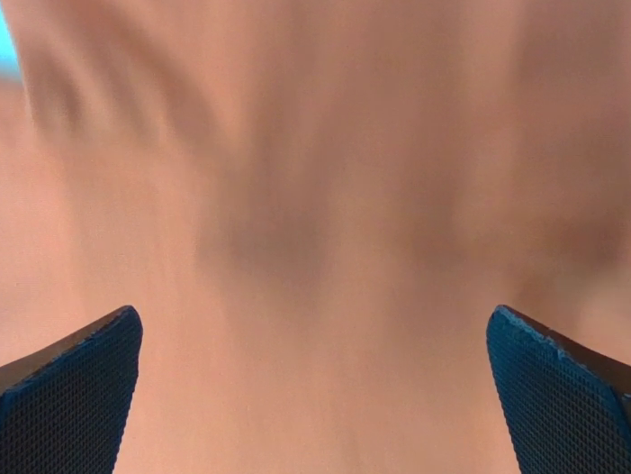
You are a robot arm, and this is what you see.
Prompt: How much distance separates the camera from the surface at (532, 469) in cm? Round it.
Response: 12 centimeters

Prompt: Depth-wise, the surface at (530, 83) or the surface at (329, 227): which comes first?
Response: the surface at (530, 83)

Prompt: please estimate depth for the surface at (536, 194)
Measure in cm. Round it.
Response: 15 centimeters

